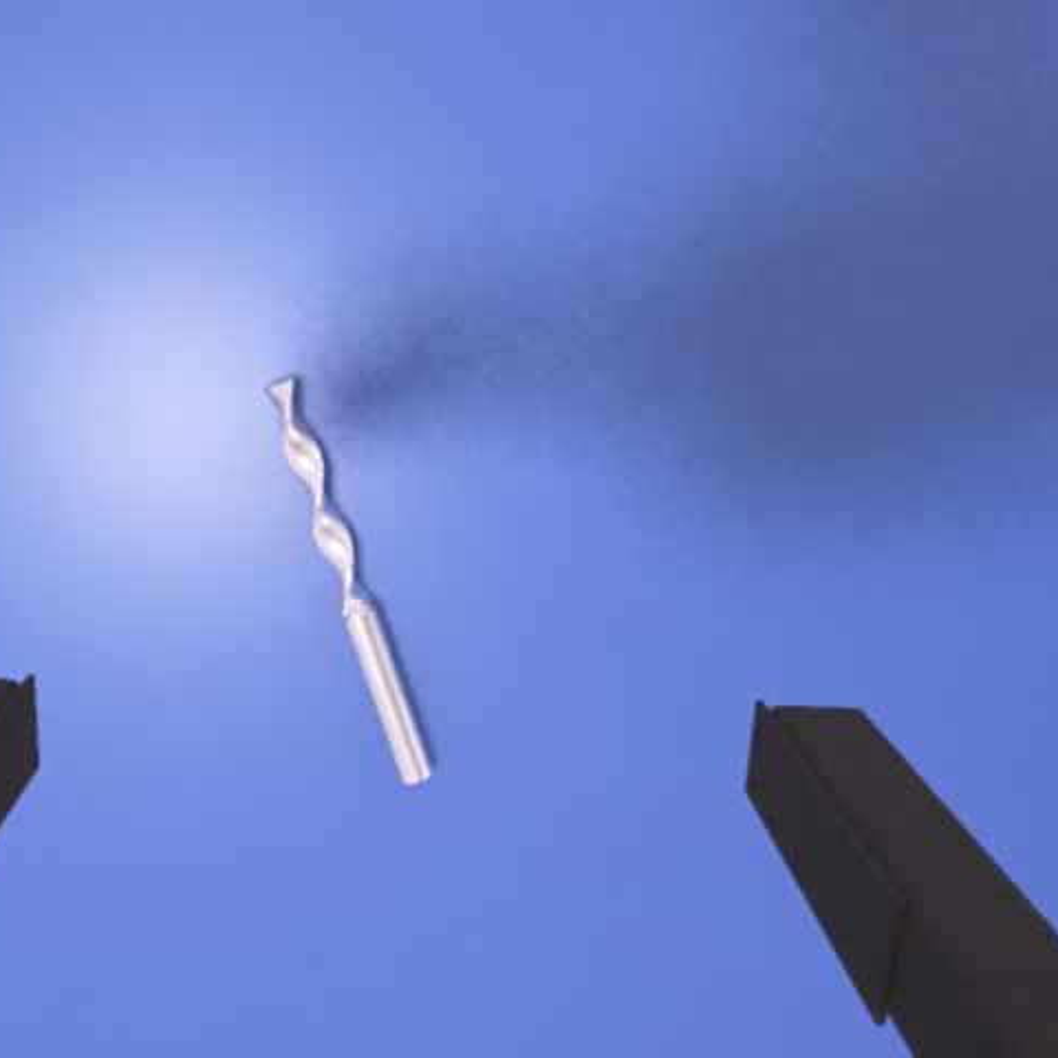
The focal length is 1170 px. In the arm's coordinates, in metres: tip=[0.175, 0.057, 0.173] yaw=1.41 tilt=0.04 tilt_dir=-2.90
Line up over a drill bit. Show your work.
Drill bit: at (353, 596)
Where the gripper would land: (411, 497)
Error right in the picture ≈ -0.012 m
Error up in the picture ≈ -0.021 m
Picture right, in the arm's axes = (cos(yaw), sin(yaw)) = (cos(1.41), sin(1.41)) = (0.160, 0.987)
Picture up, in the arm's axes = (-sin(yaw), cos(yaw)) = (-0.987, 0.160)
Move = error right × picture right + error up × picture up = -0.012 × (0.160, 0.987) + (-0.021) × (-0.987, 0.160) = (0.019, -0.015) m
New position = tip + move = (0.175, 0.057) + (0.019, -0.015) = (0.194, 0.042) m
Length of the move = √(0.019² + (-0.015)²) = 0.024 m
Lined up before moving (within 0.02 m)? 0.024 ≥ 0.02, so no
